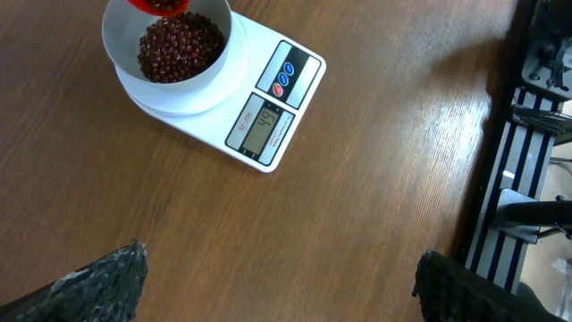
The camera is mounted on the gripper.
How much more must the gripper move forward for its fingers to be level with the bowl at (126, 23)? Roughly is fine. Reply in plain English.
It's 25 centimetres.
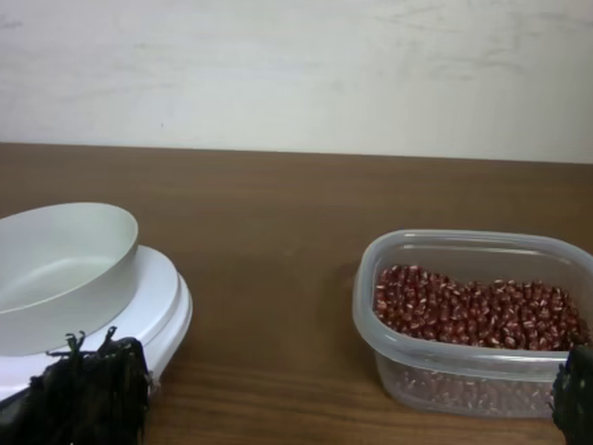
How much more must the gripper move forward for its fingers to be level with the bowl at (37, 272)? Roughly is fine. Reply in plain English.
It's 20 centimetres.
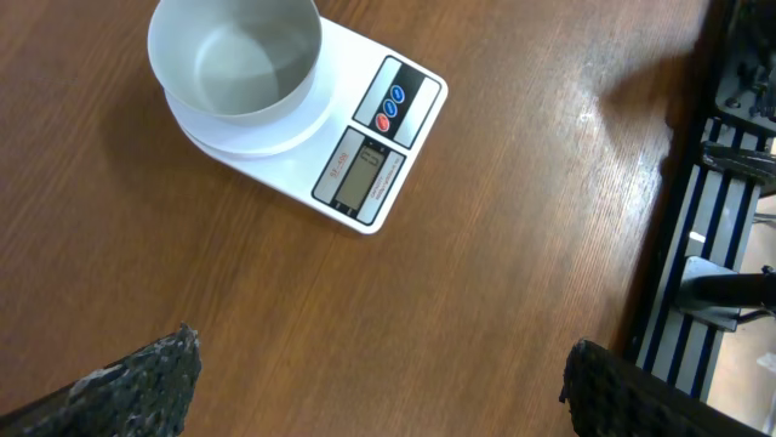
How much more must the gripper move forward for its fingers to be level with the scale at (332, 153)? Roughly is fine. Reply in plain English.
It's 24 centimetres.
